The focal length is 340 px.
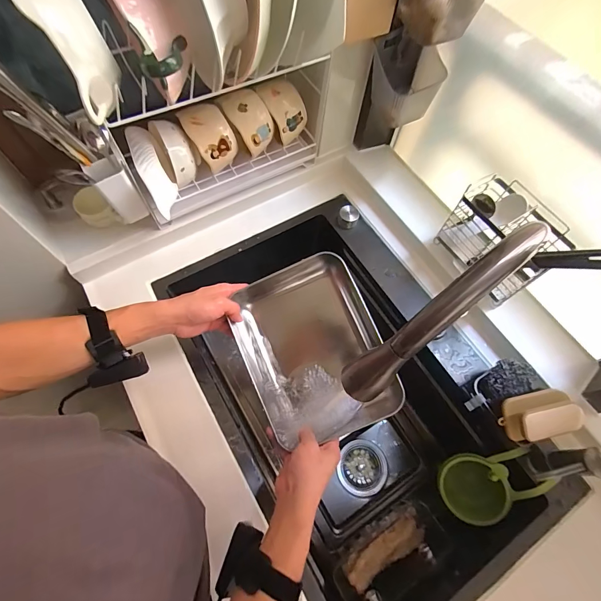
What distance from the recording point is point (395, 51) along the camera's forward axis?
56.8 centimetres

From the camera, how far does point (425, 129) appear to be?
0.751 m

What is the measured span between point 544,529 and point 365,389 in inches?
14.88

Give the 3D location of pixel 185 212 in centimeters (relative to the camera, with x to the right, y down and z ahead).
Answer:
(-21.0, -16.2, 62.1)

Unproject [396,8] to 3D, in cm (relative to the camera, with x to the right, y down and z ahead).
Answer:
(14.2, -42.9, 49.9)

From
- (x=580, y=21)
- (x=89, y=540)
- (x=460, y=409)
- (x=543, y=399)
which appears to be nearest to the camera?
(x=89, y=540)

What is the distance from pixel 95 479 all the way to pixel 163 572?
108 millimetres

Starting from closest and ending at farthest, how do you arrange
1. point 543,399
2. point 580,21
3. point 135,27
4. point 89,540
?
point 89,540
point 135,27
point 543,399
point 580,21

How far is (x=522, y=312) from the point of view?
0.630 m

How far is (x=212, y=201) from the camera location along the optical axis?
64.1 cm

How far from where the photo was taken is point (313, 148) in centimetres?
68.2

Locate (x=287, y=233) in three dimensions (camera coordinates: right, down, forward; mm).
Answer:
(-27, -138, 702)

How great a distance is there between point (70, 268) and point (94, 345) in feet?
0.797

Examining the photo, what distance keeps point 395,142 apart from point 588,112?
0.370m

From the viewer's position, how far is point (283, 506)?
0.398 metres

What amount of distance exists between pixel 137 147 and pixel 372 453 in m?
0.752

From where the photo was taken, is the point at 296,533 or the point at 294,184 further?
the point at 294,184

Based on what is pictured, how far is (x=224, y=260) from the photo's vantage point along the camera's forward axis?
0.669 metres

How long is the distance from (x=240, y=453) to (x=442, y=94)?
76.5cm

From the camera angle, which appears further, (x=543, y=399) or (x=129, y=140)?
(x=129, y=140)

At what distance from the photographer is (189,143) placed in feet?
1.861

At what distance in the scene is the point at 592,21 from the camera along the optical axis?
678mm

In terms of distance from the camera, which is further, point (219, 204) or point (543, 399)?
point (219, 204)
